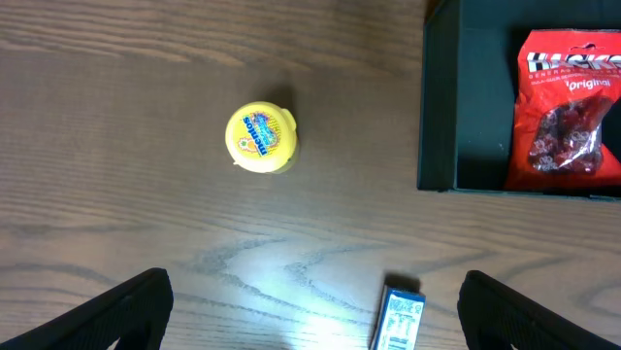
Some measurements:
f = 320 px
To slide the snack bag @ 568,58 toward the centre of the photo, which side of it should I push, left or right? -> right
The snack bag @ 568,58 would fall on which page of a book spread, left or right, if the image is printed mirrored? -> left
